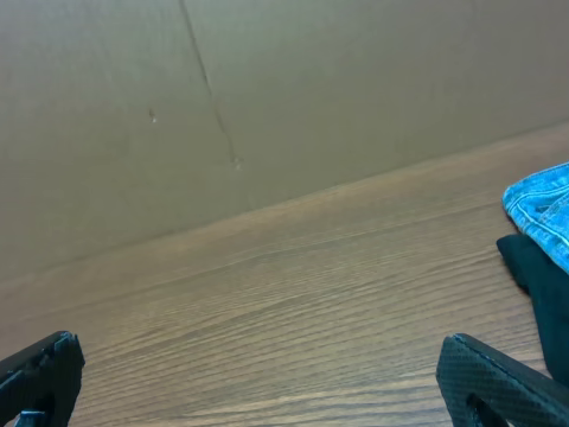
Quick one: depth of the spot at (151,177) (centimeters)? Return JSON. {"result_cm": 62.2}
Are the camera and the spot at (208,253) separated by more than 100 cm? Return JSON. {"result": false}
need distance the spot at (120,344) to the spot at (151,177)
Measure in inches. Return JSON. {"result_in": 11.3}
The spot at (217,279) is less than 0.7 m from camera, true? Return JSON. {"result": true}
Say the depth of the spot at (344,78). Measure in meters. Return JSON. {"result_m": 0.558}
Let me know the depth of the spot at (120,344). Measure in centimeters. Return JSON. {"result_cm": 42.8}
